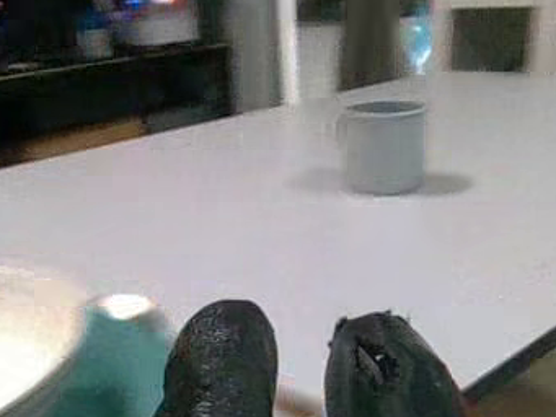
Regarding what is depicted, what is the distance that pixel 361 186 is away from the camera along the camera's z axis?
2.051ft

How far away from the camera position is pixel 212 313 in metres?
0.091

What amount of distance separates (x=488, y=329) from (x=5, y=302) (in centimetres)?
26.0

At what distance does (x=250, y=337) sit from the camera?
3.28 inches

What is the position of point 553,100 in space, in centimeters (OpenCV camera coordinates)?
(38.2, -14.7, 96.2)

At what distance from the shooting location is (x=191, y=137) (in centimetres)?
91.2

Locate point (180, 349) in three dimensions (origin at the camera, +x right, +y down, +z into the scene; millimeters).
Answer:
(-13, 19, 85)

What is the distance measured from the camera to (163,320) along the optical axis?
393 mm

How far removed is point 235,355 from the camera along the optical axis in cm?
7.8

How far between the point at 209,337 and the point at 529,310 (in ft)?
1.181

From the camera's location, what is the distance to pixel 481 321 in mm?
390

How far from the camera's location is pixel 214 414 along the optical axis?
66 mm

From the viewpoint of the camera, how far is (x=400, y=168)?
0.617 metres

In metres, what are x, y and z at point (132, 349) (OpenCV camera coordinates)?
(-0.071, 0.069, 0.315)

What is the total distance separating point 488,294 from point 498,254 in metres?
0.067
